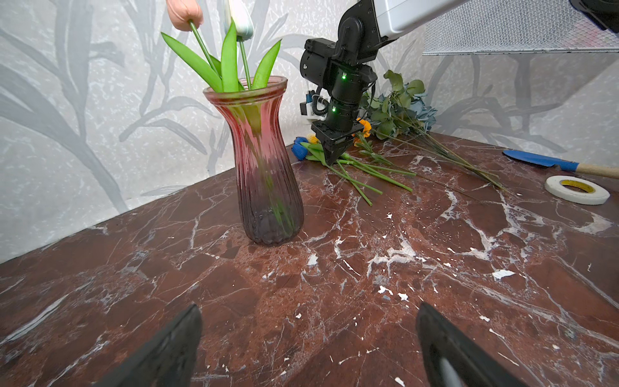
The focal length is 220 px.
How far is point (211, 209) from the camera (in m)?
0.442
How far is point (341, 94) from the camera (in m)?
0.390
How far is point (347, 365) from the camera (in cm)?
21.4
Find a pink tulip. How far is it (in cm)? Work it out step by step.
Pixel: (183, 15)
Opposite edges: (169, 15), (202, 15)
Span in pixels = 202 - 169 = 33 px
Actual span ~ 3.4 cm
Distance from the camera = focal length * actual span / span in pixels = 220 * 3.4 / 33 = 22.7 cm
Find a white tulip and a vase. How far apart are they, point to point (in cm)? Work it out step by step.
White tulip: at (237, 15), depth ~ 26.2 cm
Vase: at (269, 195), depth ~ 30.8 cm
Offset in the image plane ~ 20.7 cm
Depth offset = 30.8 - 26.2 = 4.6 cm
Straight-line distance = sqrt(offset in the image plane**2 + depth offset**2) = sqrt(20.7**2 + 4.6**2) = 21.2 cm
